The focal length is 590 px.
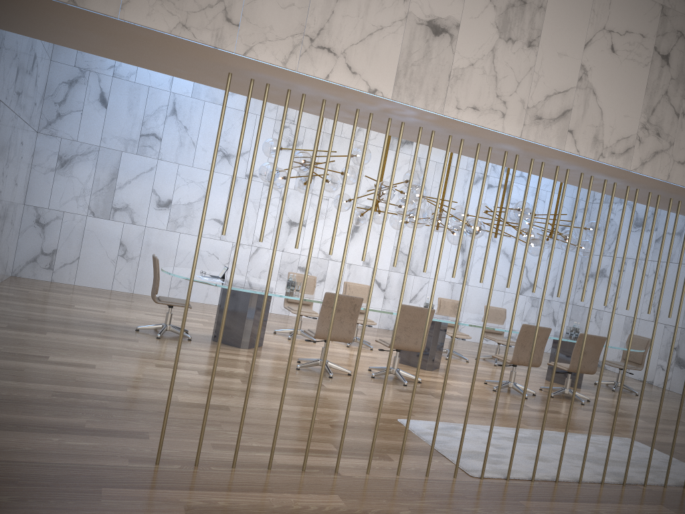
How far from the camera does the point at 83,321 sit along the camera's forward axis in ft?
24.7

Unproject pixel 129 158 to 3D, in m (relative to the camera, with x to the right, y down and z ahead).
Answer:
(-3.84, -1.78, 10.68)

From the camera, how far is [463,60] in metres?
3.87

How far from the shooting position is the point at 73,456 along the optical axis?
11.7 ft

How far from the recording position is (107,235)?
10656mm

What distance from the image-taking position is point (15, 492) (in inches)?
118

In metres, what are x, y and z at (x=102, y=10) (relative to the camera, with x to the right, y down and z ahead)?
(-1.26, -1.29, 3.12)

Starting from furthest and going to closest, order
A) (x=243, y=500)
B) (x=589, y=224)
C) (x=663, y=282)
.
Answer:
(x=589, y=224) → (x=663, y=282) → (x=243, y=500)

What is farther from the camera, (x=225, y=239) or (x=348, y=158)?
(x=225, y=239)

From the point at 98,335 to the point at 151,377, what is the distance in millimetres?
1693

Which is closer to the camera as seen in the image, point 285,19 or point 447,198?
point 285,19

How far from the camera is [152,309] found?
951cm

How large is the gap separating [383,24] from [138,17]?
56.6 inches

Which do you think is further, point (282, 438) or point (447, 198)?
point (447, 198)

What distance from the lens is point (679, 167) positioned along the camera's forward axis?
460 centimetres

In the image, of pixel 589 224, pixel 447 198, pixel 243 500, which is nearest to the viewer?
pixel 243 500

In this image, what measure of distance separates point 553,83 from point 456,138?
769mm

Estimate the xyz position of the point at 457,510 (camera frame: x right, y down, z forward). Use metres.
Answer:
(0.75, 1.64, 3.84)

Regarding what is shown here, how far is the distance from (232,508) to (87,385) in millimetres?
2285

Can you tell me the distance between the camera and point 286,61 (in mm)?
3473

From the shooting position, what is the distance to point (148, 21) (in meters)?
3.20

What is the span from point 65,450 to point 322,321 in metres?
3.74

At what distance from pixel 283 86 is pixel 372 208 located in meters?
1.00
